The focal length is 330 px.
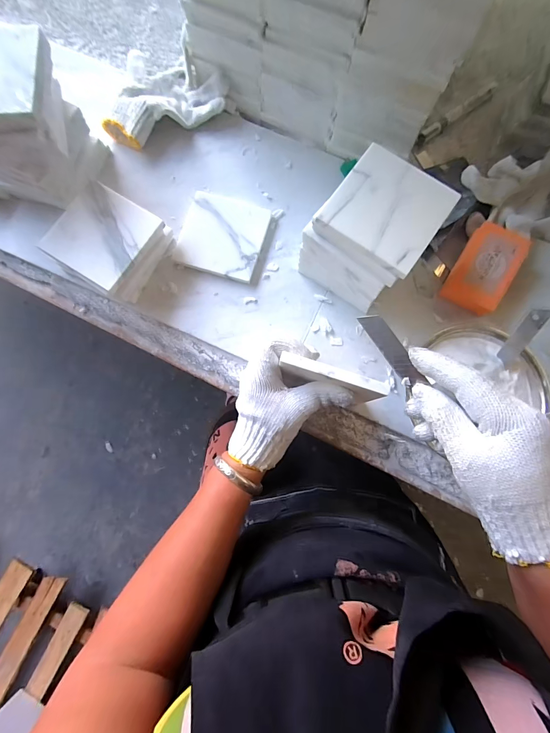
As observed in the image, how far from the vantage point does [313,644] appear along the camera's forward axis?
182 mm

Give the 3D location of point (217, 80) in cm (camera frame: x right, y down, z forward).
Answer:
(-7.5, -37.7, 44.1)

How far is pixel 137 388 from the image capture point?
4.067 ft

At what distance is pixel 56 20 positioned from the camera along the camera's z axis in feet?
1.645

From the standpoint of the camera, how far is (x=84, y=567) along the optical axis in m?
1.125

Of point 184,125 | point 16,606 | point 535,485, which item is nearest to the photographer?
point 535,485

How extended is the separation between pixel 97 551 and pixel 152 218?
1.214 metres

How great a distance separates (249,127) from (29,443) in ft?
4.214

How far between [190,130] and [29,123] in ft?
0.664

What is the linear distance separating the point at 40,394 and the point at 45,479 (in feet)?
0.988

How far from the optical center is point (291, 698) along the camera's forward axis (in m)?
0.160

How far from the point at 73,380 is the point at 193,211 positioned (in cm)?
105.7

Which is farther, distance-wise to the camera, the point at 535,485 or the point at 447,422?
the point at 447,422

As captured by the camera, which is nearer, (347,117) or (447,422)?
(447,422)

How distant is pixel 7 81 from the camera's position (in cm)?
31.1

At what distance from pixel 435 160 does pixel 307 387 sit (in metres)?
0.390

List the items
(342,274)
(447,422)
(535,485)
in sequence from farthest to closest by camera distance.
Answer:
(342,274) > (447,422) > (535,485)

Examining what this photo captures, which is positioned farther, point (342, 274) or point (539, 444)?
point (342, 274)

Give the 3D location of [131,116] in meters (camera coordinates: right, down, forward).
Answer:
(-0.184, -0.319, 0.427)

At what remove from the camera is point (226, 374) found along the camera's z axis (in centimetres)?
41.2

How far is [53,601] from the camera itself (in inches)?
39.94

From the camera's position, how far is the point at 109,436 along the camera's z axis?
47.69 inches

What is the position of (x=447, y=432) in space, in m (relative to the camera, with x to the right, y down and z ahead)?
(0.126, 0.049, 0.245)
